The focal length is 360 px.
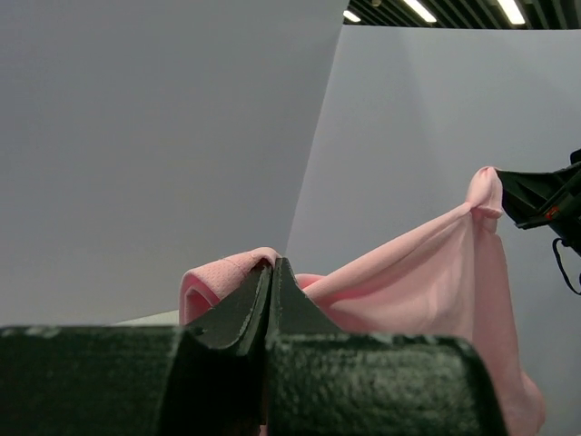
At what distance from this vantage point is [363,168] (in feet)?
3.500

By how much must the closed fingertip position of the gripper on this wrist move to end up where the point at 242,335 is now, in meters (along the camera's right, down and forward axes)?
(-0.004, 0.005, -0.079)

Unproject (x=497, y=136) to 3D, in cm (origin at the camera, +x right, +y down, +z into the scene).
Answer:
(48.2, -19.6, 81.4)

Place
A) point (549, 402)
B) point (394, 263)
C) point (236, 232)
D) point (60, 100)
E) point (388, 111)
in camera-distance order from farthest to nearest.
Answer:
1. point (236, 232)
2. point (388, 111)
3. point (549, 402)
4. point (60, 100)
5. point (394, 263)

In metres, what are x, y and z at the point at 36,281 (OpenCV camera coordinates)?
(-0.549, 0.129, 0.769)

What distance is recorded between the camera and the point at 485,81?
82.6 cm

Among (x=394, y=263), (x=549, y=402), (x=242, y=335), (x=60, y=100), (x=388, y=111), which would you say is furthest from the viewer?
(x=388, y=111)

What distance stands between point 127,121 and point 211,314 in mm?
770

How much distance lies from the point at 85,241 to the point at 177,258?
252mm

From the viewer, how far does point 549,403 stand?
75.6 cm

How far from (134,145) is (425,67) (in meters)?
0.743

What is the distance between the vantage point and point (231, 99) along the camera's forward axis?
0.894 metres

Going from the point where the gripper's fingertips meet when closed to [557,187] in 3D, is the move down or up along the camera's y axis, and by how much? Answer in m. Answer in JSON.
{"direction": "up", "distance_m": 0.063}

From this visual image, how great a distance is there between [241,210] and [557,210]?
793 mm

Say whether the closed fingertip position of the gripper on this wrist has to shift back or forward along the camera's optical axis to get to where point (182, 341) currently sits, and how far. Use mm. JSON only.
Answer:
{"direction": "back", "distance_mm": 113}

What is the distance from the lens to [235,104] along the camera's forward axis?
2.982 ft

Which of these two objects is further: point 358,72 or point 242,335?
point 358,72

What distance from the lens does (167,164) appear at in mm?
853

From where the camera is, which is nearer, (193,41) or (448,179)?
(193,41)

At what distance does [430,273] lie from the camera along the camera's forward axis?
29.6cm

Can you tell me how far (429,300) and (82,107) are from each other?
703 mm

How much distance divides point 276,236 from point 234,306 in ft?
3.781

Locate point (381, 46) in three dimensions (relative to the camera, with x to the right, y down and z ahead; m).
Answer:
(0.262, -0.493, 0.997)

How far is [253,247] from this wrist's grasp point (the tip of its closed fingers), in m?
1.048

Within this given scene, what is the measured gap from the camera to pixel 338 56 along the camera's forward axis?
43.29 inches

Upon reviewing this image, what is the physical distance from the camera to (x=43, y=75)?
616 mm

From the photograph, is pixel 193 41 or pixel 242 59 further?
pixel 242 59
